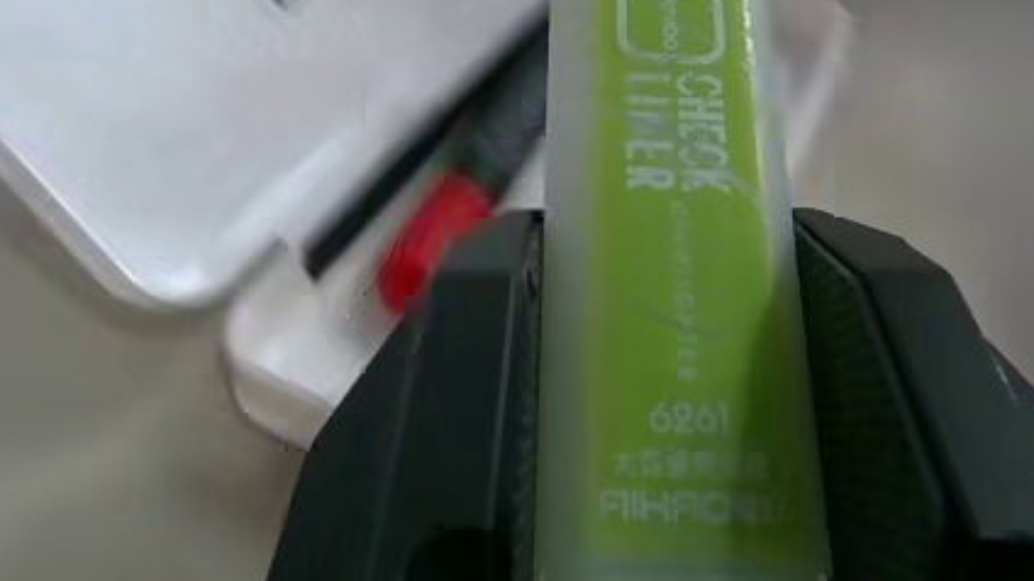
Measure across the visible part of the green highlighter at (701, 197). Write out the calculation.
Real span ≈ 2.3 cm
Opposite edges: (547, 197), (788, 197)
Span in pixels = 788 - 547 = 241 px
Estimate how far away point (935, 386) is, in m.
0.065
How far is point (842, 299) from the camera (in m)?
0.077
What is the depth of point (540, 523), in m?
0.079
